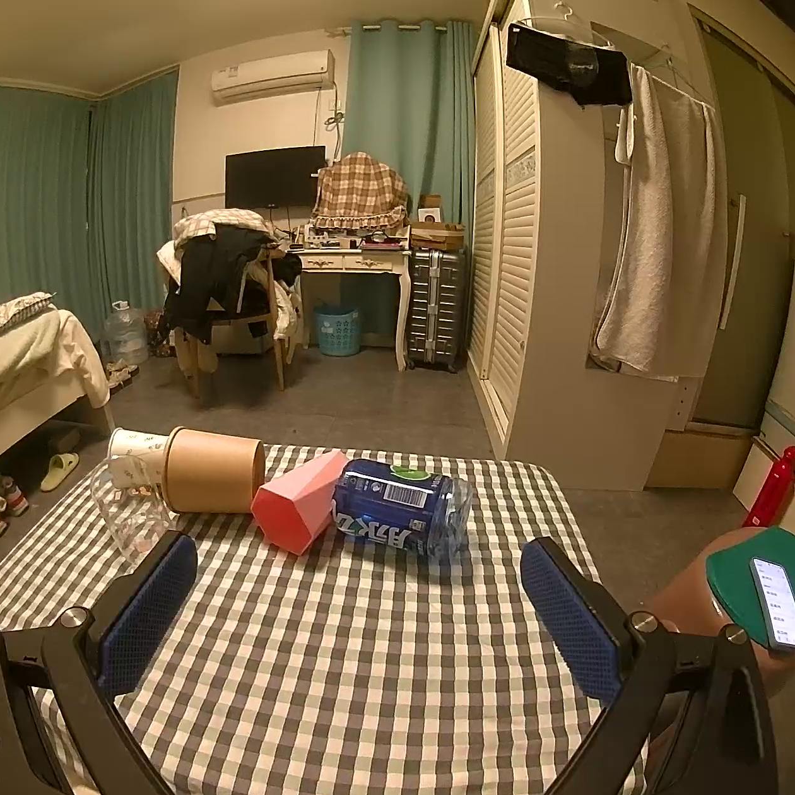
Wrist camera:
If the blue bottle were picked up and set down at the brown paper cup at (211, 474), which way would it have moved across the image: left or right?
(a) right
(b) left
(b) left
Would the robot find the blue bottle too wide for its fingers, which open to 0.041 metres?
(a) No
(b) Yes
(b) Yes
